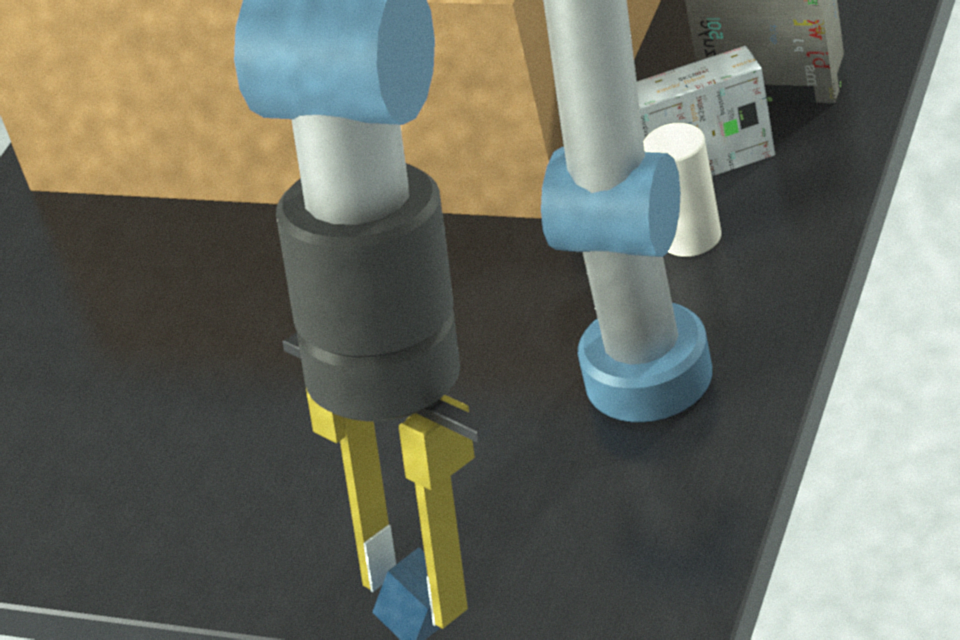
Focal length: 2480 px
1. how far away is the block at [407, 599] from the camera in this shot
Answer in a sentence.
The picture puts the block at [407, 599] at a depth of 1.15 m.
2. From the camera, how far is the cylinder at [694, 187]? Answer in a sentence.
Seen from the camera, the cylinder at [694, 187] lies at a depth of 1.52 m.
3. Is the spot at pixel [219, 96] nearer to the camera than the spot at pixel [0, 140], or the other way round? Answer in a sentence.
In the depth comparison of the spot at pixel [0, 140] and the spot at pixel [219, 96], the closer one is the spot at pixel [219, 96].
4. Checking: how far is the spot at pixel [555, 5] from my camera right now? Answer in a sentence.
Measured from the camera, the spot at pixel [555, 5] is 1.31 m away.
